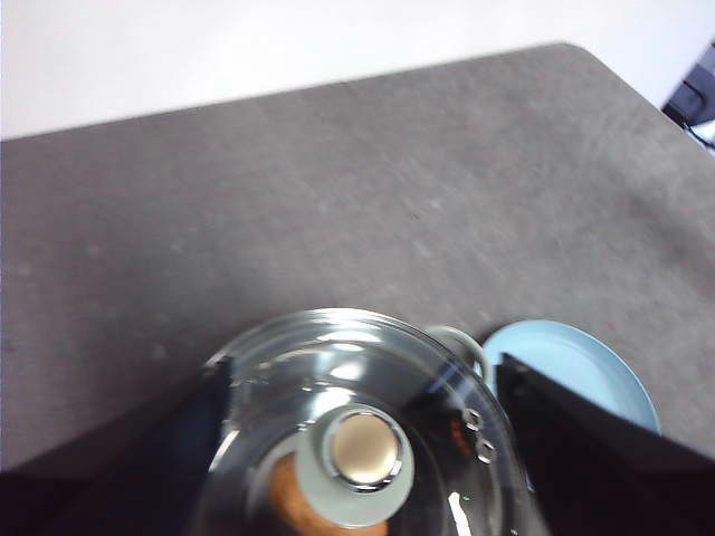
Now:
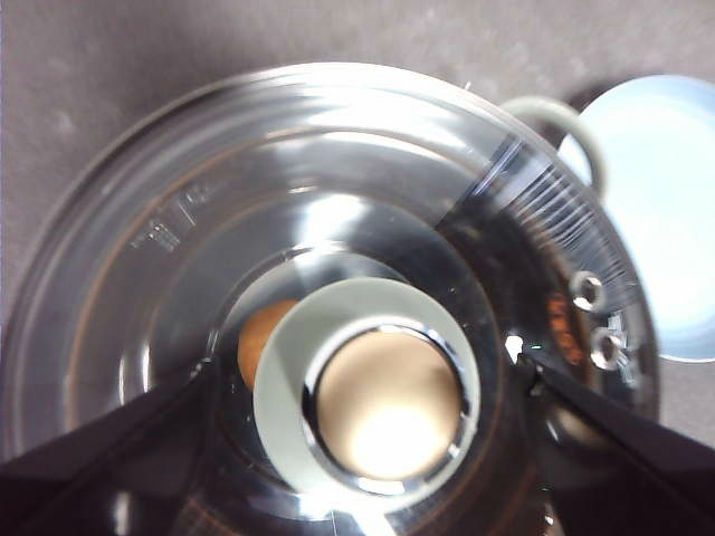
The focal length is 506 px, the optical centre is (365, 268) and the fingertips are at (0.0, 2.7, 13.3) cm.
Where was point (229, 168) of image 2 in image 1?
[276, 364]
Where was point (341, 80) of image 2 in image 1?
[341, 318]
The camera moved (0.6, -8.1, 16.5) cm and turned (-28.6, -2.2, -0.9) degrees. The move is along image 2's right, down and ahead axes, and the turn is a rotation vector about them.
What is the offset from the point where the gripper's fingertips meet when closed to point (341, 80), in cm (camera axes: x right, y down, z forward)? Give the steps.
Match in image 1: (341, 318)
Lens distortion: small
Without the rotation = (341, 318) rotated by (28.6, 2.2, 0.9) degrees = (361, 53)
Shift in y = 53 - 80 = -27 px
Pixels from centre = 53 - 268 = -215 px
Depth = (focal length × move down - pixels from centre × move ahead) / shift = (506 × (-8.1) - (-215) × 16.5) / (-27) = (-4098.6 - (-3547.5)) / (-27) = -551.1 / (-27) = 20.4 cm
Right of the camera = (x - centre x) × depth / focal length = (341 - 365) × 20.4 / 506 = -1.0 cm
Down from the camera = (y - centre y) × depth / focal length = (80 - 268) × 20.4 / 506 = -7.6 cm
Offset = (right, down, depth) - fingertips = (-1.0, -7.6, 20.4) - (0.0, 2.7, 13.3) = (-1.0, -10.3, 7.1) cm
Is that point where the fingertips would close? no
